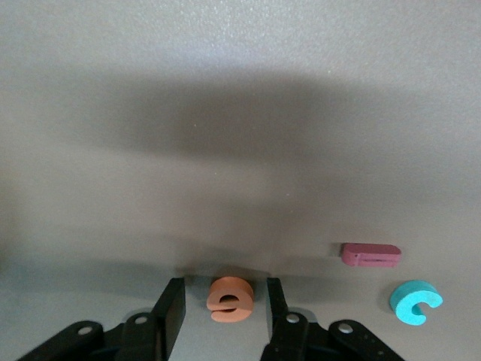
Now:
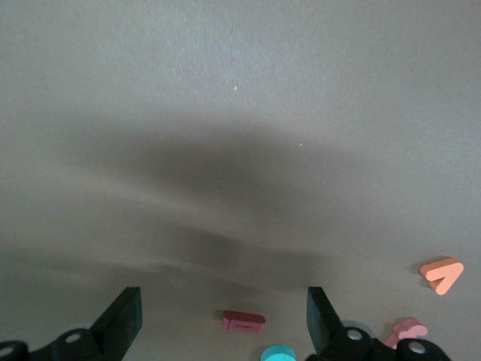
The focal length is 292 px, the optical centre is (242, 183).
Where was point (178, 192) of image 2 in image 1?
[274, 84]
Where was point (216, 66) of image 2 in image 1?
out of view
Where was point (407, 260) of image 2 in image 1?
out of view
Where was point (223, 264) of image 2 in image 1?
[342, 181]
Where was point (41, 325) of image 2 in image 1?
[127, 280]
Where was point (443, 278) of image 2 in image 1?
out of view
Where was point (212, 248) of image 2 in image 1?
[326, 160]
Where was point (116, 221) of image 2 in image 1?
[194, 139]
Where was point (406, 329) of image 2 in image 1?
out of view
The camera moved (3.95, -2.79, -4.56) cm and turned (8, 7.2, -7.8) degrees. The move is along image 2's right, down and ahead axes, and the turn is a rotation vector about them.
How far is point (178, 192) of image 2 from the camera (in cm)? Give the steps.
Same point in image 1: (274, 84)
Lens distortion: small
Without the rotation = (274, 84) rotated by (-8, -7.2, 7.8) degrees = (247, 131)
Disparity in x = 247 − 178 = 69 px
Pixels from centre = 247 − 242 = 5 px
Depth = (focal length × move right − pixels from centre × move ahead) ÷ disparity = (292 × 3.95 − 5 × (-4.56)) ÷ 69 = (1153.4 − (-22.8)) ÷ 69 = 1176.2 ÷ 69 = 17.0 cm
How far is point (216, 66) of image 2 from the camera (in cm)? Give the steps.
Same point in image 1: out of view, so can't triangulate
Depth ≈ 15.3 cm
